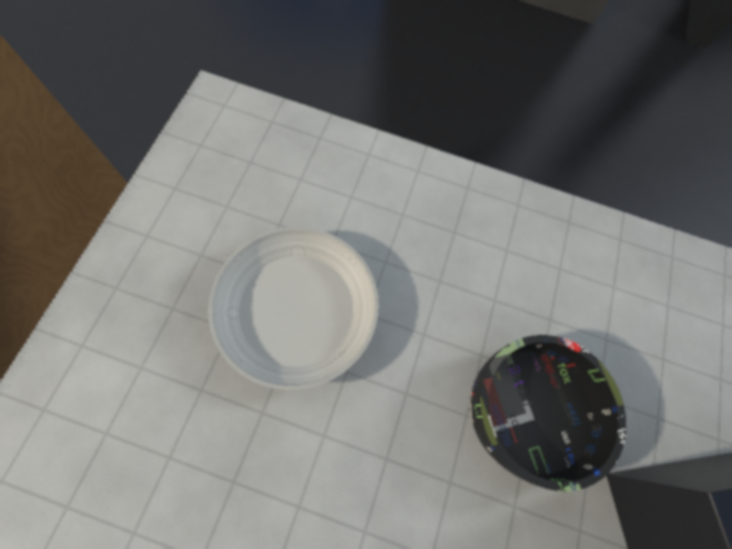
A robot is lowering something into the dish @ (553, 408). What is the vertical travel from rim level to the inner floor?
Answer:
2.1 cm
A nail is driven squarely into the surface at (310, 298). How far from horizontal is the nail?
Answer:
90 deg
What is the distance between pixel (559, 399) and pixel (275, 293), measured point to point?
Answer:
18.0 cm
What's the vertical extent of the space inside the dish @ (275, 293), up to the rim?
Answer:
1.3 cm
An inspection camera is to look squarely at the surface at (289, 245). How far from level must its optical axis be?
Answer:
45 deg
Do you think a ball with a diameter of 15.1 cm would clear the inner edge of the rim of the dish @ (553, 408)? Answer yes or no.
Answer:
No
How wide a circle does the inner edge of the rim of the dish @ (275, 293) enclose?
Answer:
9.3 cm
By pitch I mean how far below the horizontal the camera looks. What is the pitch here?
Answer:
70 deg
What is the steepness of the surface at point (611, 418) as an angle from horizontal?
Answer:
86 deg
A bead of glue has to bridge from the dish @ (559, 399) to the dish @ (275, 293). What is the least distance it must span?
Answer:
6.4 cm
